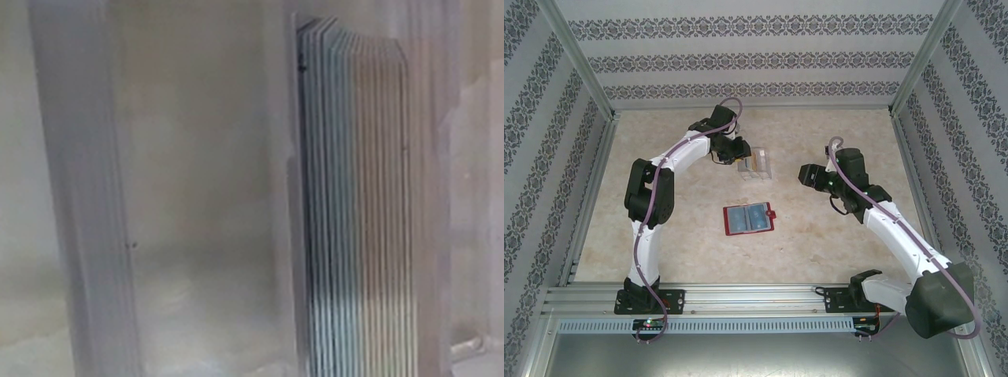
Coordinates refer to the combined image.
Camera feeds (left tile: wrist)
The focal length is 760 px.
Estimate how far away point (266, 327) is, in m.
0.17
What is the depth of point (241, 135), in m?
0.16
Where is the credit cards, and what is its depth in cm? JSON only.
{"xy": [361, 300], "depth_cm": 10.5}
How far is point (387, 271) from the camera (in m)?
0.11
